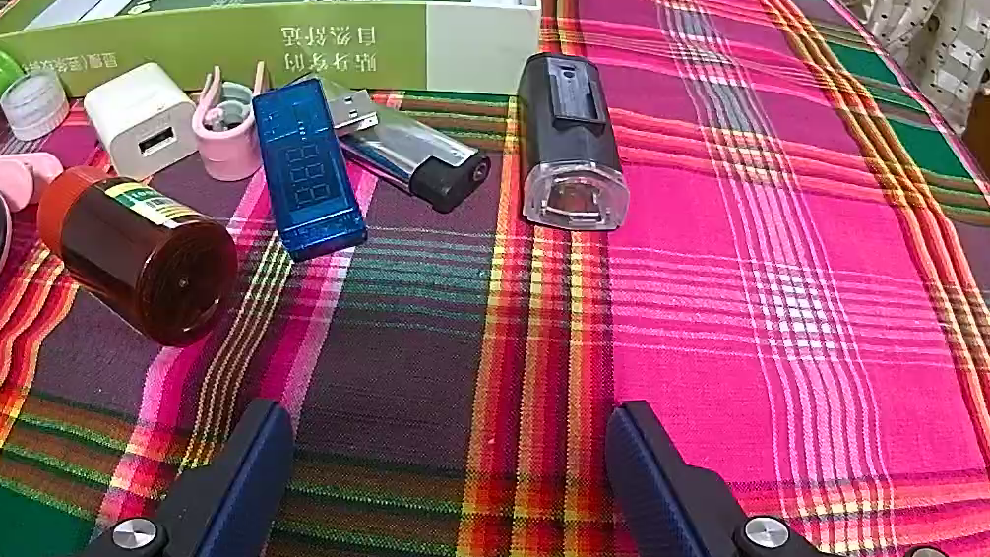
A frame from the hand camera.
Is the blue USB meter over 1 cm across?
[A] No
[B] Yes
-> [B] Yes
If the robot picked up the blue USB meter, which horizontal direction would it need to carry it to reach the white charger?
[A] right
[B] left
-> [B] left
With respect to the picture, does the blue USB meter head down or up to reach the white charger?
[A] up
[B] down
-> [A] up
